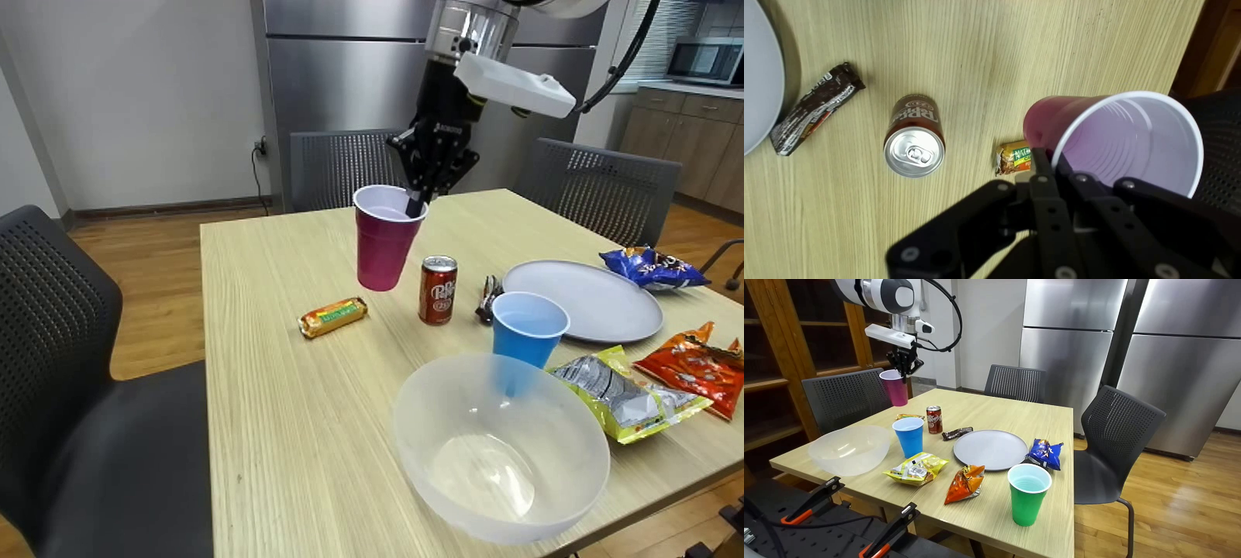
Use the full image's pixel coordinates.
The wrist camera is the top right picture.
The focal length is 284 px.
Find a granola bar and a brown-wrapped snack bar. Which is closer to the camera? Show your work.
Granola bar: at (1013, 157), depth ≈ 39.5 cm
Brown-wrapped snack bar: at (818, 110), depth ≈ 32.0 cm
Compare the depths: 32.0 < 39.5
Answer: brown-wrapped snack bar
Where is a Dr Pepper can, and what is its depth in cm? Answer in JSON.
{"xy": [915, 136], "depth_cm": 26.1}
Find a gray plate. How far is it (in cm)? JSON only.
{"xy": [759, 77], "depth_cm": 30.1}
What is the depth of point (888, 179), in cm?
38.6
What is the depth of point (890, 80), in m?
0.336
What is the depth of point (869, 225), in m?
0.410
